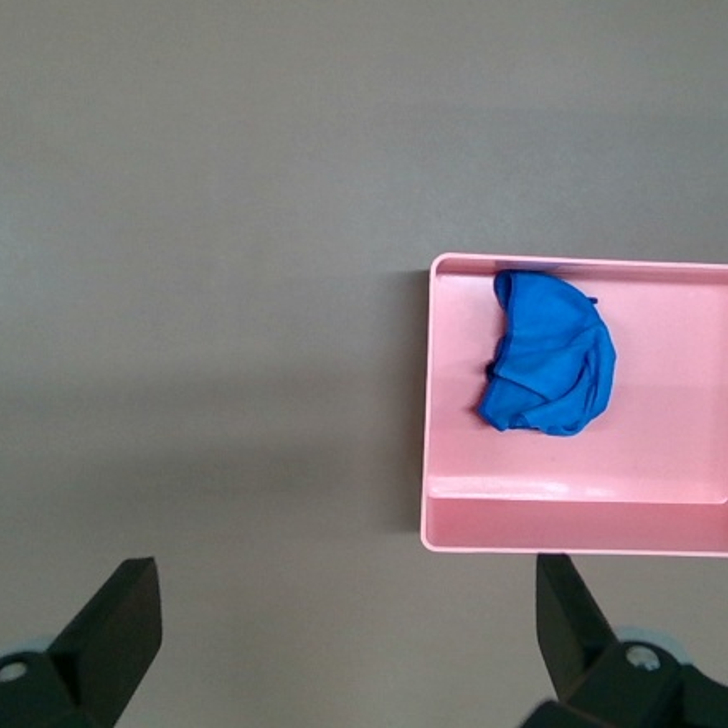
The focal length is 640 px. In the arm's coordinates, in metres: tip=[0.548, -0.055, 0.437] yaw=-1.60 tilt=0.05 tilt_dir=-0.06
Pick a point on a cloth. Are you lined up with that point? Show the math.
Cloth: at (552, 352)
Going straight down, the gripper lands at: (373, 366)
Error right in the image ≈ 0.161 m
Error up in the image ≈ 0.015 m
Image right, in the arm's axes = (cos(yaw), sin(yaw)) = (cos(-1.60), sin(-1.60)) = (-0.029, -1.000)
Image up, in the arm's axes = (-sin(yaw), cos(yaw)) = (1.000, -0.029)
Move = error right * image right + error up * image up = 0.161 * (-0.029, -1.000) + 0.015 * (1.000, -0.029) = (0.010, -0.161) m
Goal = tip + move = (0.548, -0.055) + (0.010, -0.161) = (0.558, -0.216) m
Length of the move = sqrt(0.010^2 + (-0.161)^2) = 0.161 m
Lined up (within 0.02 m)? 0.161 >= 0.02, so no
